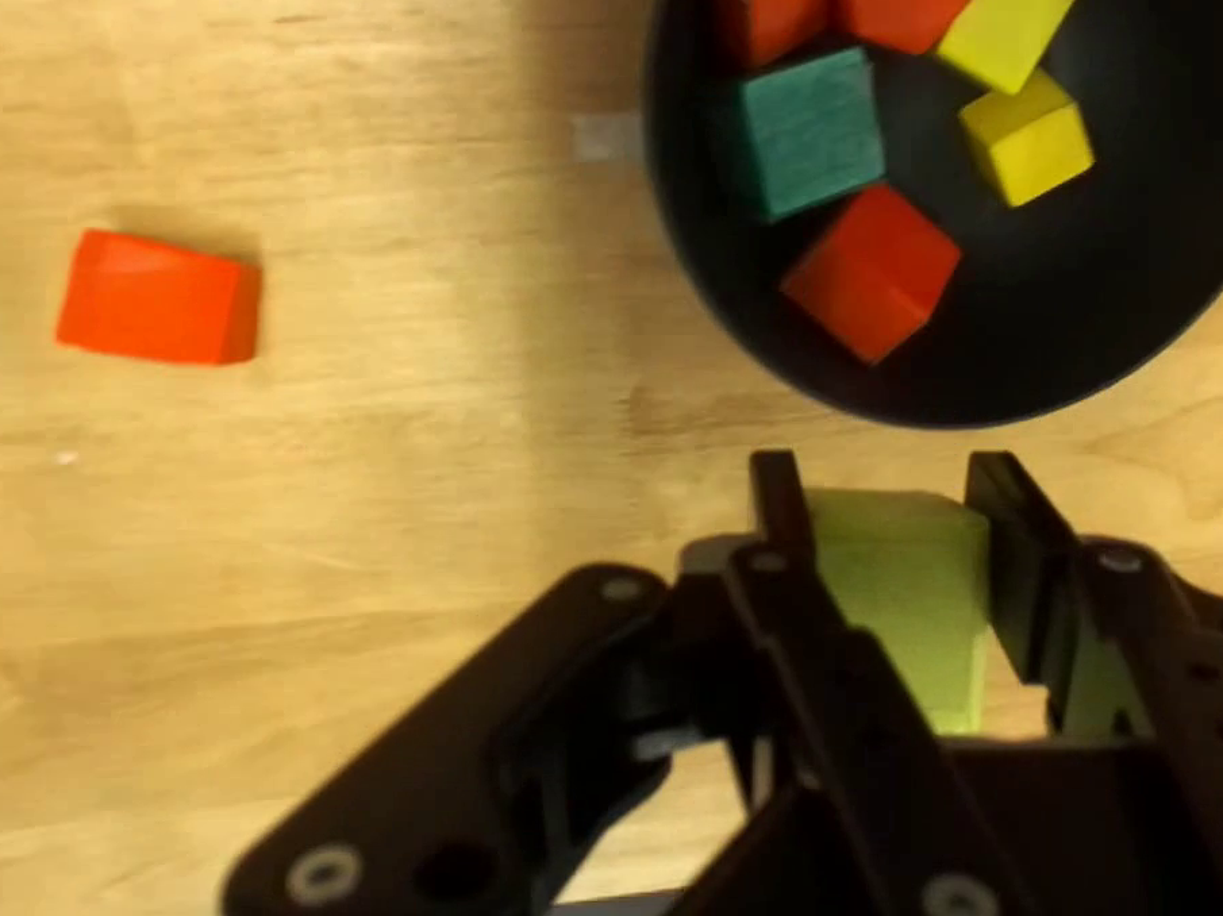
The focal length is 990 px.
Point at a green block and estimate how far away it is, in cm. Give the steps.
Location: (815, 137)
Edges: (734, 159), (875, 114)
Size in the image = √((875 - 734)² + (159 - 114)²) = 148 px
Real size ≈ 4.1 cm
Distance from the camera = focal length × real size / size in the image = 990 × 4.1 / 148 = 27.4 cm
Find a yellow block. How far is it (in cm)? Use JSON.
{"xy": [899, 595], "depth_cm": 15.0}
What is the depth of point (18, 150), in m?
0.275
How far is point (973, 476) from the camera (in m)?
0.166
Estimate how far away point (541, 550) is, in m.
0.345
